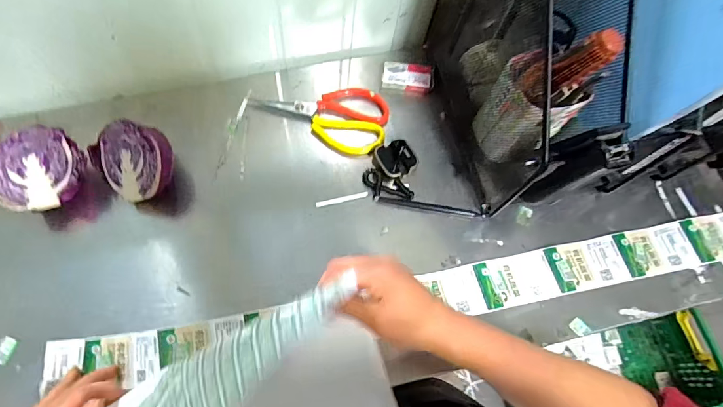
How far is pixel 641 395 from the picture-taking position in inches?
13.18

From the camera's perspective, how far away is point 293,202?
51.0 centimetres

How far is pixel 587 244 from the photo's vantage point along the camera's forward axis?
51.9 centimetres

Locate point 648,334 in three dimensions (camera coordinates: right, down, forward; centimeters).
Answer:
(98.0, 44.9, 146.3)

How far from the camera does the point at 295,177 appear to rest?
1.707 ft

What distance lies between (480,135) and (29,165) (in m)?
0.528

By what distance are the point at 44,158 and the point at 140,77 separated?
0.157 m

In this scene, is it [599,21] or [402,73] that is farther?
[402,73]

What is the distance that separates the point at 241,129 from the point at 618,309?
1.694ft

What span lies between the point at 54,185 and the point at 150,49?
0.201 meters

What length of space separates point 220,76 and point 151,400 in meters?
0.410

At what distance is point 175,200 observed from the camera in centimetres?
51.1

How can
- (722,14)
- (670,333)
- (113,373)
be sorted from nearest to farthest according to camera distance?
(722,14) < (113,373) < (670,333)

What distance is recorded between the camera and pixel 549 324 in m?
0.480

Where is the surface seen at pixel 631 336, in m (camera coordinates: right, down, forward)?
(0.942, 0.466, 1.490)

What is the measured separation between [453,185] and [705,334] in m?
1.259

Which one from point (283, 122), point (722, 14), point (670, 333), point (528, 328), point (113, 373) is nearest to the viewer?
point (722, 14)

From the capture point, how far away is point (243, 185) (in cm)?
51.3

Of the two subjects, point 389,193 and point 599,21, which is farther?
point 389,193

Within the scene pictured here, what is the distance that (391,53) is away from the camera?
0.628 metres

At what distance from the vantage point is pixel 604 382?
0.341m

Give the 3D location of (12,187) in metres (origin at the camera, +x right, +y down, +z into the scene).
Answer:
(-0.396, -0.019, 0.432)

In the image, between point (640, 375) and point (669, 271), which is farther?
point (640, 375)
